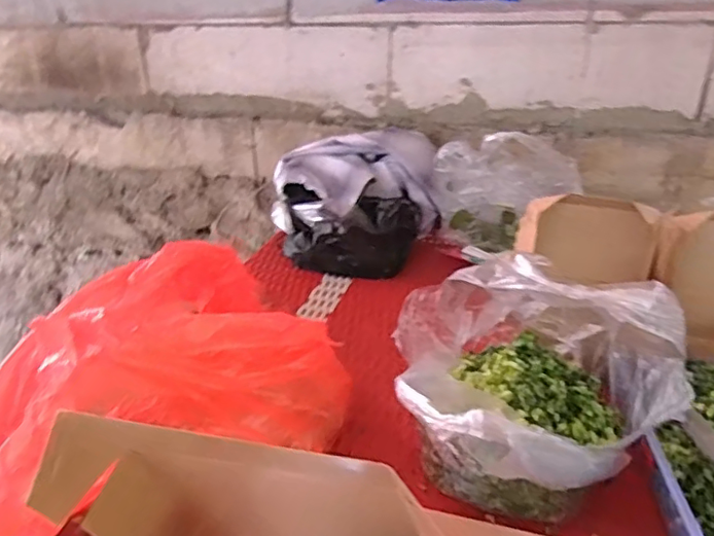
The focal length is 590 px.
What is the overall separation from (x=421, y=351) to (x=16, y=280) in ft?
5.247

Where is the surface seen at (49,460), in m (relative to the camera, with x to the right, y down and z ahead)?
(-0.149, 0.093, 0.279)

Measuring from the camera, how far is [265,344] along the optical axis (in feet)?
1.655

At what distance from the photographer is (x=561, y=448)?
0.433 meters

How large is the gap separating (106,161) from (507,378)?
4.340 feet

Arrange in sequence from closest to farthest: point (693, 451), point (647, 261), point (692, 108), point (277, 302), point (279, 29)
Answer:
point (693, 451), point (647, 261), point (277, 302), point (692, 108), point (279, 29)

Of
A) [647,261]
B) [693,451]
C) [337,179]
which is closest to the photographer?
[693,451]

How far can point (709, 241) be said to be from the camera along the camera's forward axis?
2.149ft

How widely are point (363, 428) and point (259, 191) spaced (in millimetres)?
956

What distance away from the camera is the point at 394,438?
60.5cm

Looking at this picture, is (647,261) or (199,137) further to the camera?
(199,137)

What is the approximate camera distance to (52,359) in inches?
15.44

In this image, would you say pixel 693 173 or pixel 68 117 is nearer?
pixel 693 173

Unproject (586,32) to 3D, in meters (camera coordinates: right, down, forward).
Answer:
(0.444, -0.458, 1.148)

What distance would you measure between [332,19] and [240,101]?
30.4cm

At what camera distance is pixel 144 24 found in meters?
1.367

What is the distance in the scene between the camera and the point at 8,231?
5.594 feet

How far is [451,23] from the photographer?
3.886 feet

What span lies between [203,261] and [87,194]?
1.139 m

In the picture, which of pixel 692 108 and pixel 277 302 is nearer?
pixel 277 302

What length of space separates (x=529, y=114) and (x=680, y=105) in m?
0.277

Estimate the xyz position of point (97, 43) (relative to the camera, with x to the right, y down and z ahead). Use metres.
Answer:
(-0.664, -0.573, 1.430)

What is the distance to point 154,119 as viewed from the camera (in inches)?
55.83
